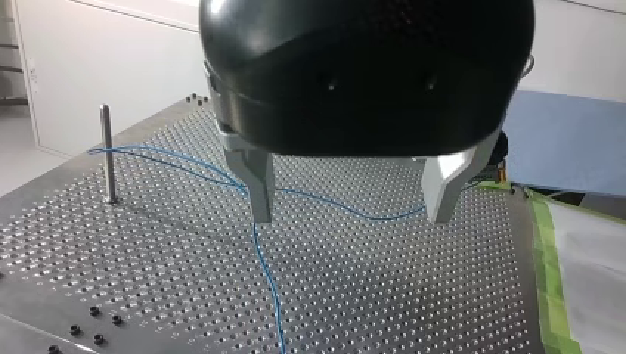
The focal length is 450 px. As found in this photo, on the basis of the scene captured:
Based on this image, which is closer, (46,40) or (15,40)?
(46,40)

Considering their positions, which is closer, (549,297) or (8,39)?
(549,297)

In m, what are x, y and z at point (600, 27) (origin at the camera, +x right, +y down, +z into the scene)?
(0.868, -0.505, 1.380)

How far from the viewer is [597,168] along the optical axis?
1.011m

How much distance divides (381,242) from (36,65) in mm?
1691

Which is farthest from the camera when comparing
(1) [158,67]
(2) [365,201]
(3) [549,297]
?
(1) [158,67]

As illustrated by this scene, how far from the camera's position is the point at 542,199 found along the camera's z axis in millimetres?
965

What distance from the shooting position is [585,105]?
4.095 ft

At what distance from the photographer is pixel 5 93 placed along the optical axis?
2.148m

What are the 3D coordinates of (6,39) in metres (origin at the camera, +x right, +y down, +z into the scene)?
(-1.398, -0.683, 2.006)

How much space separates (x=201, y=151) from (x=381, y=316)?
491mm

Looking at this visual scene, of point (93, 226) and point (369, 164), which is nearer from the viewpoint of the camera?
point (93, 226)

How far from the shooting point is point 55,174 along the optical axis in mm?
726

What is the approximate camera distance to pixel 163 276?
0.579m

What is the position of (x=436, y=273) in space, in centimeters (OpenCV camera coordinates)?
(18.0, 12.6, 68.5)

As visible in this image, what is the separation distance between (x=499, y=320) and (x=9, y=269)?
0.634 meters

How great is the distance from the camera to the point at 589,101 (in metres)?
1.271

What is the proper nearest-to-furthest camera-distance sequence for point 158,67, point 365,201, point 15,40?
1. point 365,201
2. point 158,67
3. point 15,40

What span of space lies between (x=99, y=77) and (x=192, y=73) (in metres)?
0.401

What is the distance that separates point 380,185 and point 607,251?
438mm

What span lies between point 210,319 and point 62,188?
1.155 ft

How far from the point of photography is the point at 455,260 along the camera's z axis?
2.367ft

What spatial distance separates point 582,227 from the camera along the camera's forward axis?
89.4 centimetres
